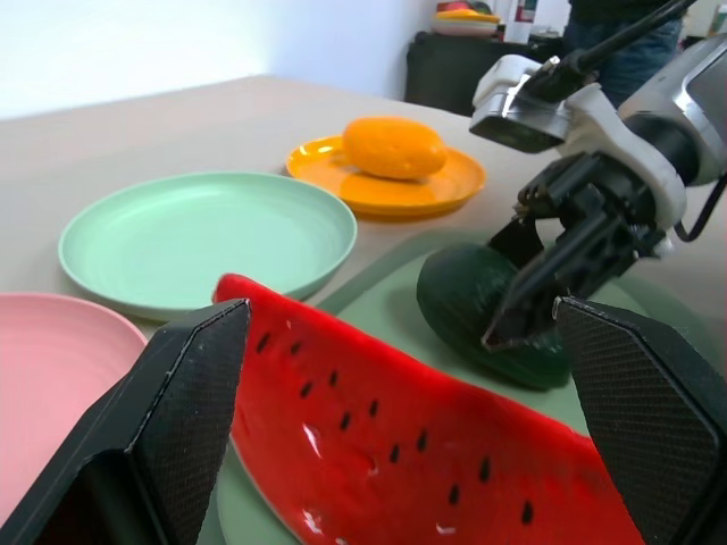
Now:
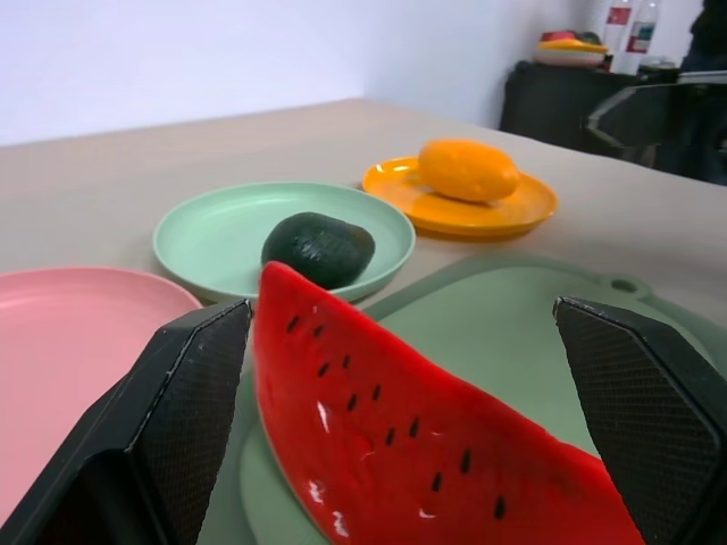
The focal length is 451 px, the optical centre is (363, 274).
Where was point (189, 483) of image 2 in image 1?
on the gripper
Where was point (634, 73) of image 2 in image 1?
[525, 42]
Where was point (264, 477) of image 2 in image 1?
[250, 514]
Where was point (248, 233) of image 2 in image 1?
[171, 235]
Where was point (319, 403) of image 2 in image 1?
[305, 427]
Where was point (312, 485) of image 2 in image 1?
[307, 514]
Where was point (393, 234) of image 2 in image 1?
[332, 222]
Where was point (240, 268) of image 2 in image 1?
[173, 277]
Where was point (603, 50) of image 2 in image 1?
[496, 20]
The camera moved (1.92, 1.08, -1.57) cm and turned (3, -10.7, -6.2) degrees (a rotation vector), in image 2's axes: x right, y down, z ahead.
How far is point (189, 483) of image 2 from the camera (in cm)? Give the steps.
Match in image 1: it moves with the camera, so can't triangulate
Depth ≈ 6.9 cm
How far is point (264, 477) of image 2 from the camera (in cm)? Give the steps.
Match in image 1: (250, 514)
Lens distortion: small
With the camera's turn undone = (250, 514) rotated by (-3, 10.7, 6.2) degrees = (308, 527)
Parallax in y = 527 - 477 = 50 px
Pixels from centre = 527 - 274 = 253 px
Depth = (focal length · move down - pixels from centre · move ahead) / parallax = (451 · 1.08 - 253 · (-1.57)) / 50 = (487.08 - (-397.21)) / 50 = 884.29 / 50 = 17.7 cm
